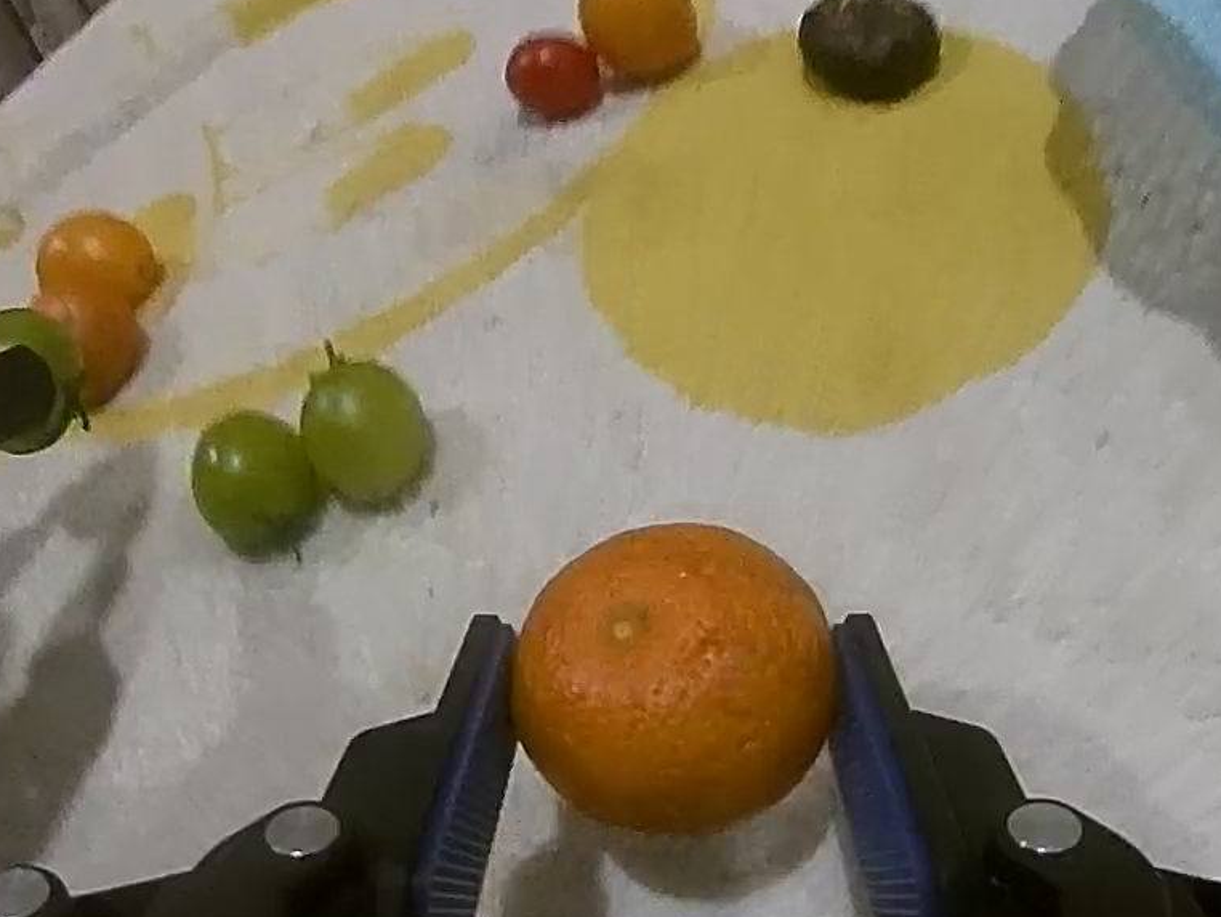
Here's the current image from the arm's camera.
Input: Which direction should the green fruit located at [260, 494] be pushed, away from the camera or toward the camera, so it ends up the same distance from the lens as the orange located at [678, 653]?
Output: toward the camera
Input: Interpolating halfway from the green fruit located at [260, 494] toward the orange located at [678, 653], is the new point to the left or right of where you started?
Output: right
Input: Would the green fruit located at [260, 494] need a longer hook than the orange located at [678, 653] to pull it in to the camera?
Output: yes
Input: To push the orange located at [678, 653] away from the green fruit located at [260, 494], should I put my hand on the left or right side of the orange located at [678, 653], as seen from the camera?
Output: left
